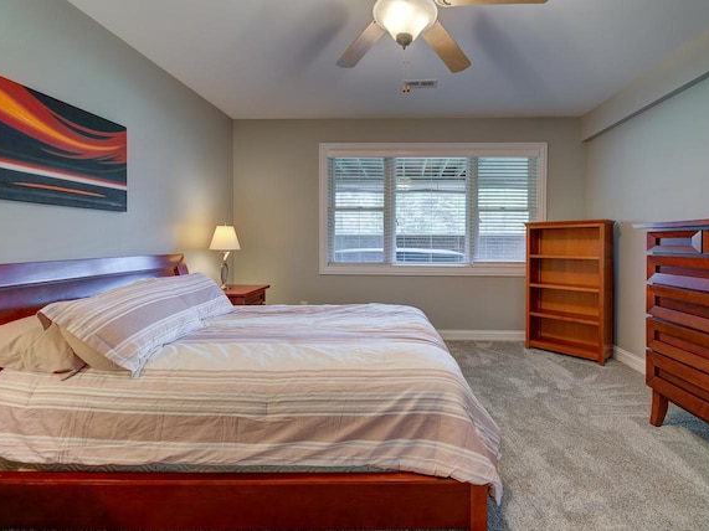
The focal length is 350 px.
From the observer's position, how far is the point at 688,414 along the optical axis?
2.18 metres

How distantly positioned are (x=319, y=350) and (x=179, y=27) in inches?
90.2

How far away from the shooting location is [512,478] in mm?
1668

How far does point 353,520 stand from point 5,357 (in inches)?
58.0

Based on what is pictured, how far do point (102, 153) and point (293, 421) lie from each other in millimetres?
2104

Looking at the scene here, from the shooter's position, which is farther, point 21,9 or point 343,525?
point 21,9

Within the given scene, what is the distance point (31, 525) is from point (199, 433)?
736 millimetres

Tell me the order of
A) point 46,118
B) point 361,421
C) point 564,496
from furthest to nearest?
point 46,118, point 564,496, point 361,421

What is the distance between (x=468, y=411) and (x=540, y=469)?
81cm

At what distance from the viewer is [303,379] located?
1.33 meters

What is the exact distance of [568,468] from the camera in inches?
68.0

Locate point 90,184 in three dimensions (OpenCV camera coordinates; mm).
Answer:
(-1598, -493, 2160)

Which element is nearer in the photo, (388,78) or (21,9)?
(21,9)

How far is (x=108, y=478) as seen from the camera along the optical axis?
132 cm

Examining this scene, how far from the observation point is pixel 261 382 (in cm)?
132

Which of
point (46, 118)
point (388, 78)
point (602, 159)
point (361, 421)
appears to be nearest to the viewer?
point (361, 421)

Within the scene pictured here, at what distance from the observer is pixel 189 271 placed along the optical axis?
3162mm

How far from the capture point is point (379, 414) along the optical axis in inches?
50.3

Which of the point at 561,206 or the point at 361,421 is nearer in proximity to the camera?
the point at 361,421

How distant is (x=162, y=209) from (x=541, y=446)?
10.2 ft

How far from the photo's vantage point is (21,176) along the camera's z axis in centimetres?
178

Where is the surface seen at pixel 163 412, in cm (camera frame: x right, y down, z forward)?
(-70, 54, 130)

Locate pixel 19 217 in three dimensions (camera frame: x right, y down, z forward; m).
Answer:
(-1.66, -0.24, 1.79)
